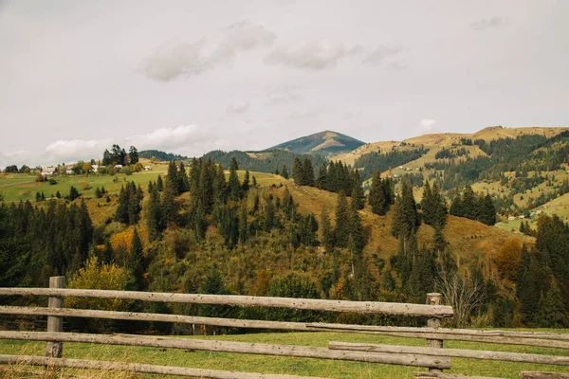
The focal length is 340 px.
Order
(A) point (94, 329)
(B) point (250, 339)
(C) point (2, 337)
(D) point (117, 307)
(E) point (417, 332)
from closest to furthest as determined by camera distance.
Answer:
(E) point (417, 332)
(C) point (2, 337)
(B) point (250, 339)
(A) point (94, 329)
(D) point (117, 307)

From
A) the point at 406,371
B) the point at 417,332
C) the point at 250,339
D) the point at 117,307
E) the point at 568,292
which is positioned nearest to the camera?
the point at 417,332

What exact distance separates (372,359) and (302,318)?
152 feet

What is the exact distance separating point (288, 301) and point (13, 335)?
267 inches

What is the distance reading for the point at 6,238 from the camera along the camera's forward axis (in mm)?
30422

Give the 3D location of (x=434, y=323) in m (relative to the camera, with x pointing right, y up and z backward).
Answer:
(2.77, -2.47, -6.32)

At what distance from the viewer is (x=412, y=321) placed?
44.6m

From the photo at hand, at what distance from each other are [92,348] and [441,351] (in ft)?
44.8

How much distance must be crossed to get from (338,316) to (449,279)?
130 feet

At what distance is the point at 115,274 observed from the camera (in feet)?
168

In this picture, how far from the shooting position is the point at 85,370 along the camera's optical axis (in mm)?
7059

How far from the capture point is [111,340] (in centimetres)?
737

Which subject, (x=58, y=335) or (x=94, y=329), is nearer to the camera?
(x=58, y=335)

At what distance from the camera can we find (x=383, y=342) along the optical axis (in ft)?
58.4

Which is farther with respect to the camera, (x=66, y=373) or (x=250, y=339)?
(x=250, y=339)

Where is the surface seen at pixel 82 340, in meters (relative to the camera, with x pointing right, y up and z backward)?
(-4.47, -3.34, -7.56)

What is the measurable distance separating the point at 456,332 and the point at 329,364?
6648mm

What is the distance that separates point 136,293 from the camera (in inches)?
295

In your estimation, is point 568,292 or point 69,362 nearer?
point 69,362

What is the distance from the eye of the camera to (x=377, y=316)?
43594mm

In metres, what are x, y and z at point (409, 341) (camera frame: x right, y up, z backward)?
(6.97, -8.51, -19.17)

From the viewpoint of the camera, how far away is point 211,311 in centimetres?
4434

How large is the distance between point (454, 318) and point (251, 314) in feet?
92.4
